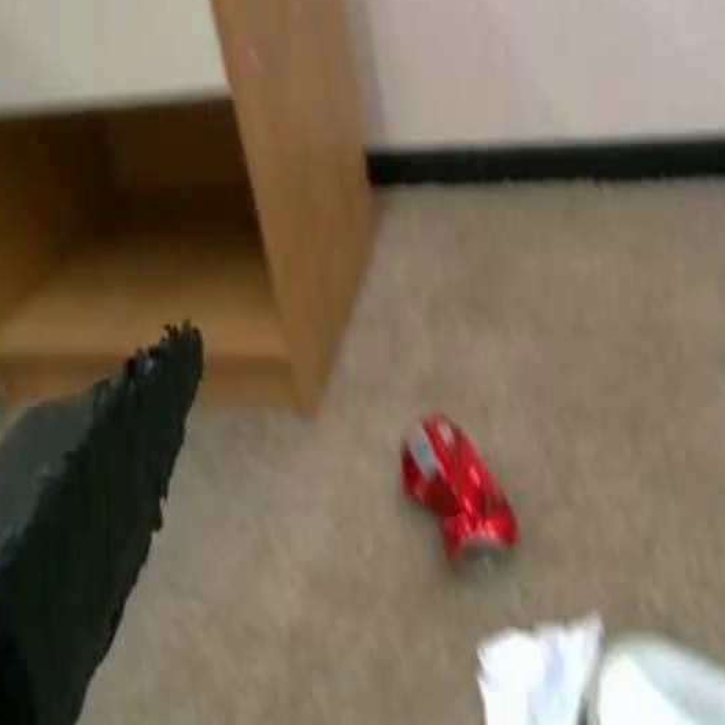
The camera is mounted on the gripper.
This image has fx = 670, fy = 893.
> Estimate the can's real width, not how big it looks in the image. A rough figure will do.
Approx. 60 mm.
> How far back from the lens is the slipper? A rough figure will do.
Approx. 436 mm.
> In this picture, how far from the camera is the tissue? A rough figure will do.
Approx. 488 mm.
